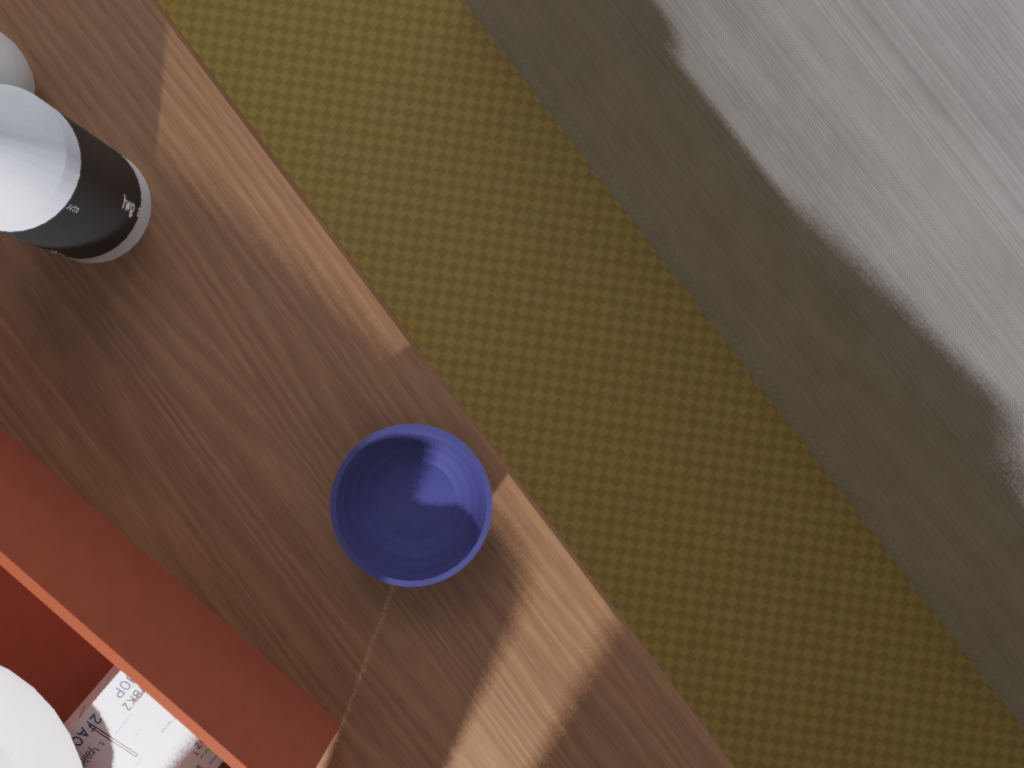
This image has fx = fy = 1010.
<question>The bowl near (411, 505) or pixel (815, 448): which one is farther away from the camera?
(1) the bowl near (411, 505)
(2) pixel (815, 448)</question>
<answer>(2) pixel (815, 448)</answer>
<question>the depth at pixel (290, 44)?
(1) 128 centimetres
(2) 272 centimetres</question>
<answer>(1) 128 centimetres</answer>
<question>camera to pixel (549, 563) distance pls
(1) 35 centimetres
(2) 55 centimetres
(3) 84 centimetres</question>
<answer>(2) 55 centimetres</answer>
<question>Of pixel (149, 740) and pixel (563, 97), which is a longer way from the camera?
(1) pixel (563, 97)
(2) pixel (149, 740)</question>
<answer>(1) pixel (563, 97)</answer>
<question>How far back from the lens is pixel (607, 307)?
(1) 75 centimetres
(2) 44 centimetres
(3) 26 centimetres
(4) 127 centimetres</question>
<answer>(4) 127 centimetres</answer>
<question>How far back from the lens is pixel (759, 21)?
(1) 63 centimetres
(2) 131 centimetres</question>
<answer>(1) 63 centimetres</answer>
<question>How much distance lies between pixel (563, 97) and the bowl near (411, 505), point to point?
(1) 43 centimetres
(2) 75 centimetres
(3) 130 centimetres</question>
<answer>(2) 75 centimetres</answer>
